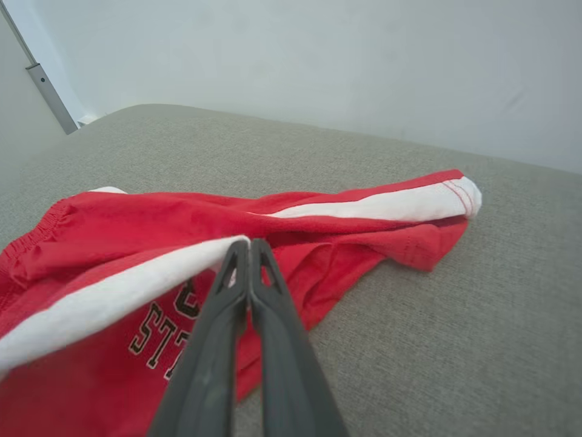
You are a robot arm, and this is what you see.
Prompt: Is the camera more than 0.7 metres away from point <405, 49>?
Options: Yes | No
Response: No

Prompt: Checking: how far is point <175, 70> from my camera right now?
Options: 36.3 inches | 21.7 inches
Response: 21.7 inches

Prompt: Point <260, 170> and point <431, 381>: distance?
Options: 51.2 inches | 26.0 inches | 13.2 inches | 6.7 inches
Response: 6.7 inches

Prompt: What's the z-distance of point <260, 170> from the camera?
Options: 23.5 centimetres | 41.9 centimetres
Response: 23.5 centimetres

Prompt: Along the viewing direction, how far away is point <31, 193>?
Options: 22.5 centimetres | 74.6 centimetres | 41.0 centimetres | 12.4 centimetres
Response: 22.5 centimetres

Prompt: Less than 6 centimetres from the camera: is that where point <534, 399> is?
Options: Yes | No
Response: No

